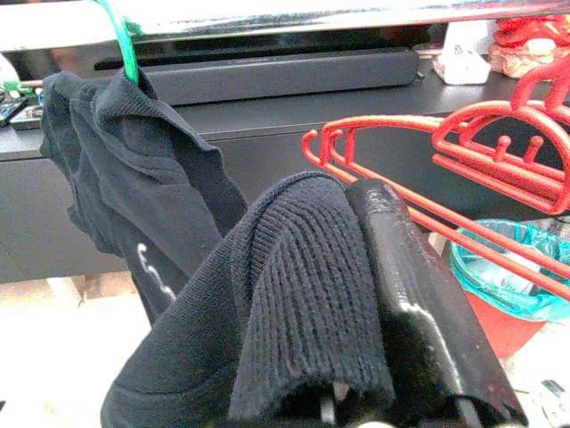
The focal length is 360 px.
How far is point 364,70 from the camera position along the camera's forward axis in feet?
2.794

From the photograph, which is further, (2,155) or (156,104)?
(2,155)

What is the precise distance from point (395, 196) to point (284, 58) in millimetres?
836

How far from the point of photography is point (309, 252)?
59 millimetres

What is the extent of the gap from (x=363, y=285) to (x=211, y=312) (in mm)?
50

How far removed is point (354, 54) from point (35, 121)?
70.8 cm

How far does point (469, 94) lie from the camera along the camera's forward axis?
849mm

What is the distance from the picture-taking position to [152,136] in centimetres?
19.7

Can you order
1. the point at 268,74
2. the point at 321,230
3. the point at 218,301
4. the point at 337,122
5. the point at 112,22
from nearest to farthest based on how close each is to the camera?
the point at 321,230, the point at 218,301, the point at 112,22, the point at 337,122, the point at 268,74

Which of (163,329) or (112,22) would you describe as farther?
(112,22)

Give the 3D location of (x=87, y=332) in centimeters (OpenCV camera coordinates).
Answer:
(-53.7, 33.3, 97.6)

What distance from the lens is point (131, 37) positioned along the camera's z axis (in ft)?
0.629

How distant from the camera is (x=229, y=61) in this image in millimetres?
836

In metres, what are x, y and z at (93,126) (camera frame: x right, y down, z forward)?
(-0.114, -0.050, 0.213)

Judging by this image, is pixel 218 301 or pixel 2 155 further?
pixel 2 155

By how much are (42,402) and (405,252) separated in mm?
1069

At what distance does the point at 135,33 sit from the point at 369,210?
182 millimetres

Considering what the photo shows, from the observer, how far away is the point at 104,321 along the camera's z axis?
100.0cm

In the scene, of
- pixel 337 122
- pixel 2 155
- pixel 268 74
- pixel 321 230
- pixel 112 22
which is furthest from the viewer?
pixel 268 74

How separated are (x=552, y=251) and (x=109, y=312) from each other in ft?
3.789

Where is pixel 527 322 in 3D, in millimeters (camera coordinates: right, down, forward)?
(503, 233, 741)

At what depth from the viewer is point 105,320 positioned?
1003mm

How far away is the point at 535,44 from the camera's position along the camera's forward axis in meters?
0.879
